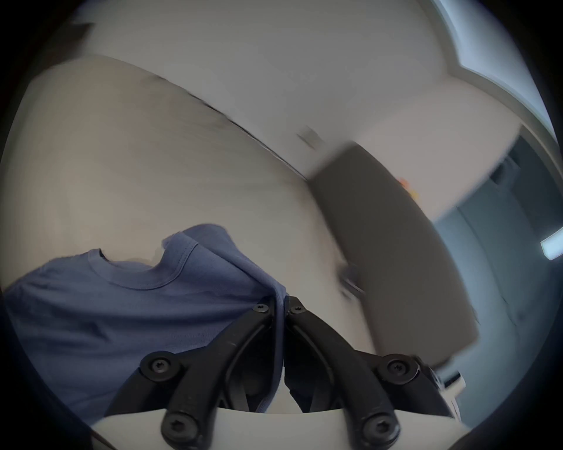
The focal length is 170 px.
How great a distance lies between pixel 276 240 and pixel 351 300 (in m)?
0.49

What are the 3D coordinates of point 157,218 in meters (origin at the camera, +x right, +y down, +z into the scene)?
(-0.230, -0.013, 0.255)

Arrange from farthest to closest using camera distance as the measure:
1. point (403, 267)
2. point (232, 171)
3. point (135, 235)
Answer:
1. point (403, 267)
2. point (232, 171)
3. point (135, 235)

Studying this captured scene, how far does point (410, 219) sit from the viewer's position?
65.2cm

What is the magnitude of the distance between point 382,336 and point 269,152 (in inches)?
46.75

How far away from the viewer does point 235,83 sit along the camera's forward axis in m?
0.69

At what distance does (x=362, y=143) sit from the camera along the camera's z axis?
1.09 metres

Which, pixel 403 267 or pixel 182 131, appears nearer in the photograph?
pixel 182 131

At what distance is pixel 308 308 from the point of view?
435 millimetres

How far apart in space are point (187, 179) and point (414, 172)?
111.0cm

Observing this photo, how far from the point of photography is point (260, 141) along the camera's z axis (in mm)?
1009

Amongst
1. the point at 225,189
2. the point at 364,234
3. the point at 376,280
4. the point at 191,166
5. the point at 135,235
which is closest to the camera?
the point at 135,235

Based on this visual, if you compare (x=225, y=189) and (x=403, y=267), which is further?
(x=403, y=267)

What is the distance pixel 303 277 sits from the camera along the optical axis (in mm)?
506

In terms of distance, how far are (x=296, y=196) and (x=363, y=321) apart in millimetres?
729

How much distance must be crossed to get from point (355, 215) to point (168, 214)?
0.88 meters

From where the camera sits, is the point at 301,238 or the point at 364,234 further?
the point at 364,234

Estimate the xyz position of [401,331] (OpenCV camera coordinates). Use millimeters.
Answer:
(522, 463, 508)

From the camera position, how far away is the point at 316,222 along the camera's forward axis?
0.88 m

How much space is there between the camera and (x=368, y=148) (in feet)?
3.42

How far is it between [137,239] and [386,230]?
3.011 feet

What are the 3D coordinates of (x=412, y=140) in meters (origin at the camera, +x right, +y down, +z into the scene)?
(0.872, -0.570, 0.796)

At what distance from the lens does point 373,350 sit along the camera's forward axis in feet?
1.83
